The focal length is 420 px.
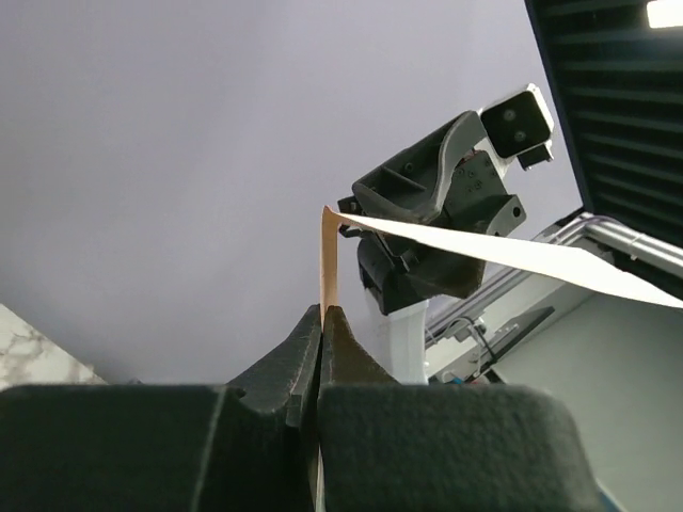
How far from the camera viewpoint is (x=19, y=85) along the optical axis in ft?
1.849

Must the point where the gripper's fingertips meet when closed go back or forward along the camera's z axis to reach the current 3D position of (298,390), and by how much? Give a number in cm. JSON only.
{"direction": "back", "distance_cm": 7.4}

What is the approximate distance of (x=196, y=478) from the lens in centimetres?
3.2

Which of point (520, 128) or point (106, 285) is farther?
point (106, 285)

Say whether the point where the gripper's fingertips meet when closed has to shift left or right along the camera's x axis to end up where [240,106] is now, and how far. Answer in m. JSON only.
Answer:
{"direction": "left", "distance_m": 0.152}

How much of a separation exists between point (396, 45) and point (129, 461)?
71.0 centimetres

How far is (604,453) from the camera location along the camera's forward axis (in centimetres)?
231.4

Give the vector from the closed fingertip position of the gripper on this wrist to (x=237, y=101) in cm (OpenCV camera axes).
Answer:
(-15.5, -25.9, 47.8)

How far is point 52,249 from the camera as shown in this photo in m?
0.656

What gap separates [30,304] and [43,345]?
8.0 centimetres

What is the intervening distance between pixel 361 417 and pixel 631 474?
287.4 cm

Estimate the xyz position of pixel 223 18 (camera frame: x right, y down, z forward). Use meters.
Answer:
(-0.170, -0.339, 0.580)

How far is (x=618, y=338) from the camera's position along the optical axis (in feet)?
8.912

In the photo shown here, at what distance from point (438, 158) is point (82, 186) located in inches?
23.09

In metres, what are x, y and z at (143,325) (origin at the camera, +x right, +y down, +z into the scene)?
(-0.363, 0.117, 0.750)

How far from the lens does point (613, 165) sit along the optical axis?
6.931 ft

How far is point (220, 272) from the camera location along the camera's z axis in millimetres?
740

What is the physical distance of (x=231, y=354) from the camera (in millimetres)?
819

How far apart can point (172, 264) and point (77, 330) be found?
0.206m

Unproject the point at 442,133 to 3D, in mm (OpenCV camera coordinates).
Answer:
(66, -86, 284)

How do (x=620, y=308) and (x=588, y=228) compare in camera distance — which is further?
(x=620, y=308)

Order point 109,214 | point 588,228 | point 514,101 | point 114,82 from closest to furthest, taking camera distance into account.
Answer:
point 514,101, point 114,82, point 109,214, point 588,228

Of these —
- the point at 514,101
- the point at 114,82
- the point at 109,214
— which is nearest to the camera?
the point at 514,101

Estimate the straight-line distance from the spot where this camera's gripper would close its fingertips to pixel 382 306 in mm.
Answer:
289

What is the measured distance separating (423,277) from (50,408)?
0.236 m

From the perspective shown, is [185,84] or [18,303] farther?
[18,303]

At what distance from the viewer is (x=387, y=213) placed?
9.40 inches
